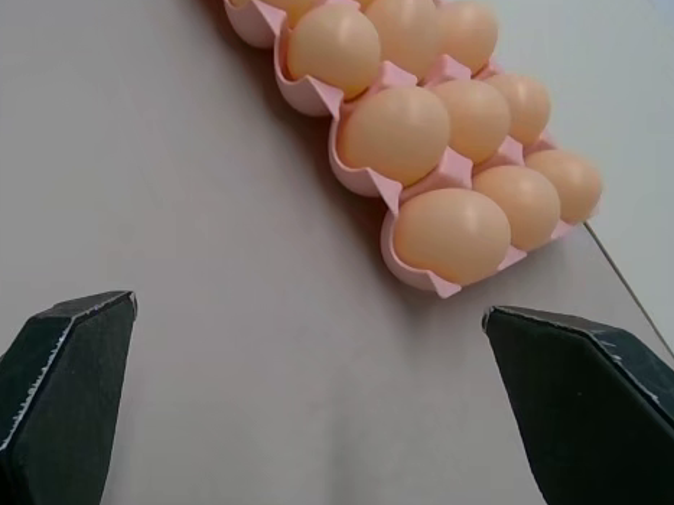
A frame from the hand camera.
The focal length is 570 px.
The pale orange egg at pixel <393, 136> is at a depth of 22.3 cm.
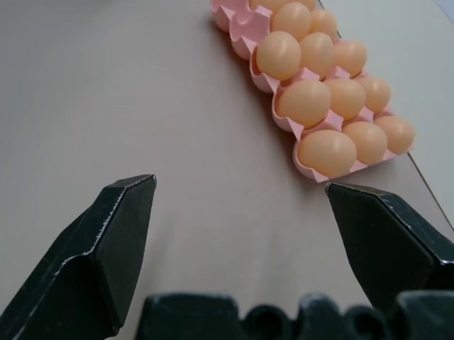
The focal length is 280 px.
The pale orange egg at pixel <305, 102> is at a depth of 22.6 cm.
